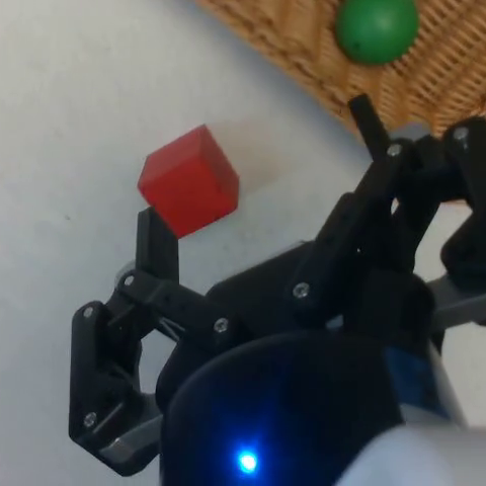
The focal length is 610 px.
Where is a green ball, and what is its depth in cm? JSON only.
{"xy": [376, 27], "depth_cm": 33.9}
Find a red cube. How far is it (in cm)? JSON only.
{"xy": [187, 179], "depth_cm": 39.2}
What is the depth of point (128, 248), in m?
0.487
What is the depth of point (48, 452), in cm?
63.7
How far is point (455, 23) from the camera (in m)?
0.359
